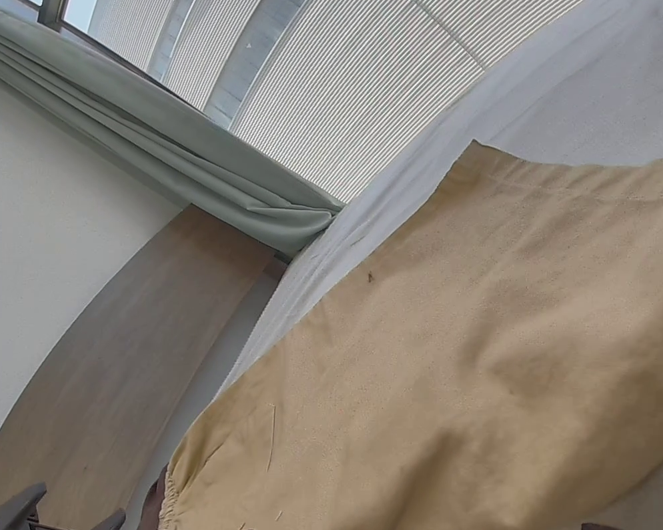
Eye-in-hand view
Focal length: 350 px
(1) between pixel (409, 476) and pixel (427, 236) which is further from camera
Answer in a sentence.
Solution: Pixel (427, 236) is further.
(2) how much behind pixel (187, 451) is pixel (265, 253)
I need it in cm. Answer in a sentence.
Solution: Depth difference is 107.5 centimeters.
(3) From this vantage point, how far off is pixel (111, 219)? I need it in cm. Answer in a sentence.
Solution: It's roughly 120.8 centimeters from the lens.
